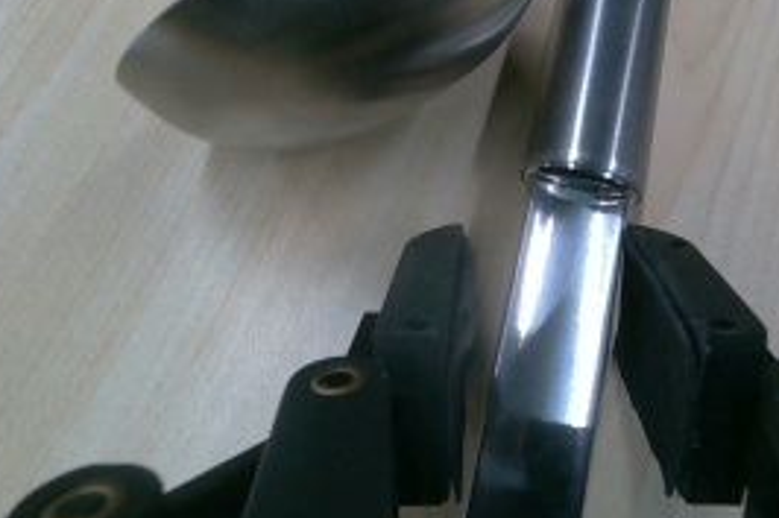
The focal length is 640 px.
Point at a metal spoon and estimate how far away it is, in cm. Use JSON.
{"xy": [364, 4], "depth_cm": 7.3}
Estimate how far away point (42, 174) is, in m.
0.112
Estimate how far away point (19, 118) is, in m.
0.115
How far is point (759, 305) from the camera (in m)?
0.118
